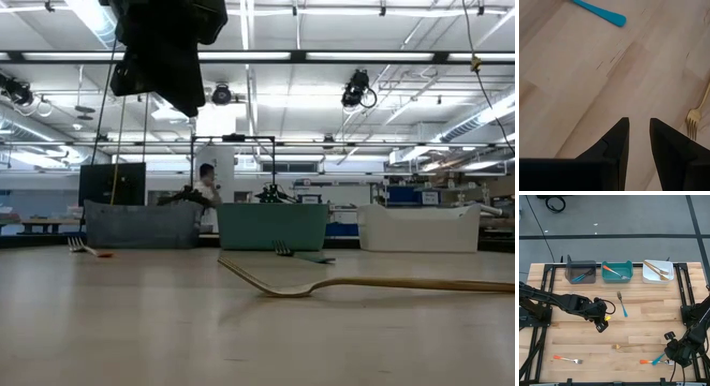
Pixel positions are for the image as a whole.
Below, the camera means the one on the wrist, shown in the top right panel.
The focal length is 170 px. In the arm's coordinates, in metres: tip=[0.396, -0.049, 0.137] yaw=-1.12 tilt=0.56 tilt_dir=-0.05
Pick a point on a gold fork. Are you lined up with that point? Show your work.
Gold fork: pixel (709, 87)
Going straight down, the gripper lands at: (605, 123)
Gap right in the image ≈ 0.179 m
Gap up in the image ≈ 0.059 m
Image right, in the arm's axes = (cos(yaw), sin(yaw)) = (cos(-1.12), sin(-1.12)) = (0.436, -0.900)
Image up, in the arm's axes = (-sin(yaw), cos(yaw)) = (0.900, 0.436)
Move = gap right × image right + gap up × image up = 0.179 × (0.436, -0.900) + 0.059 × (0.900, 0.436) = (0.131, -0.135) m
New position = tip + move = (0.396, -0.049) + (0.131, -0.135) = (0.527, -0.184) m
Length of the move = √(0.131² + (-0.135)²) = 0.188 m
Lined up (within 0.02 m)? 0.188 ≥ 0.02, so no
